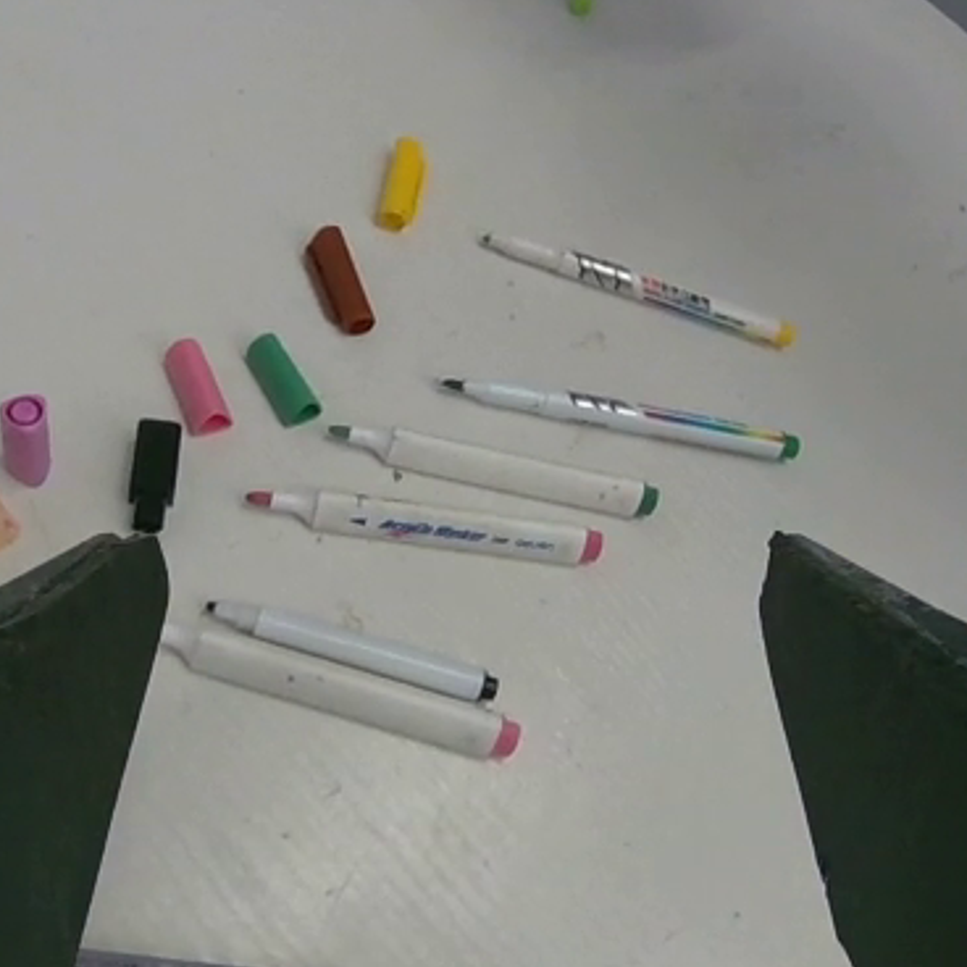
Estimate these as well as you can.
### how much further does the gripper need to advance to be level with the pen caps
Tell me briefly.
0.142 m.

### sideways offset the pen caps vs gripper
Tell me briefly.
Something like 0.057 m left.

